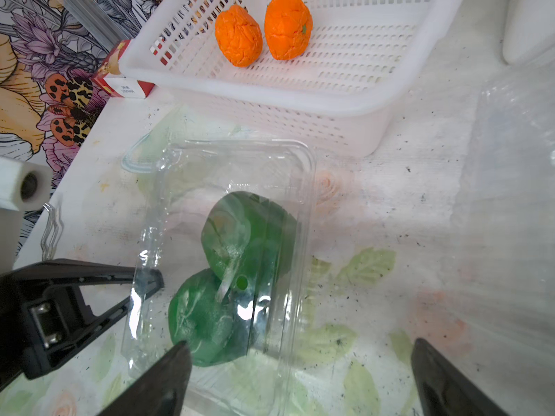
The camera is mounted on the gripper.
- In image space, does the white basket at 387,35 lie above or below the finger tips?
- In the 2D image, the white basket at 387,35 is above the finger tips.
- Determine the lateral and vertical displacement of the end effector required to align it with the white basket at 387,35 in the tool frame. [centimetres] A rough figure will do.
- Move 11 centimetres right and 15 centimetres up.
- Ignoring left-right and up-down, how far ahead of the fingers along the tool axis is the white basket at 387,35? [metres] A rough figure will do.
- About 0.29 metres, forward only.
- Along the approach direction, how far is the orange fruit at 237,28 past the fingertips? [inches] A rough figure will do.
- The orange fruit at 237,28 is 13 inches ahead.
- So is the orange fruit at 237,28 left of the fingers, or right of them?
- Looks like left.
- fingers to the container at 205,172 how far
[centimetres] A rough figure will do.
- About 28 centimetres from the container at 205,172.
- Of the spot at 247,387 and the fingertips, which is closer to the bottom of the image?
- The spot at 247,387 is nearer the bottom of the image than the fingertips.
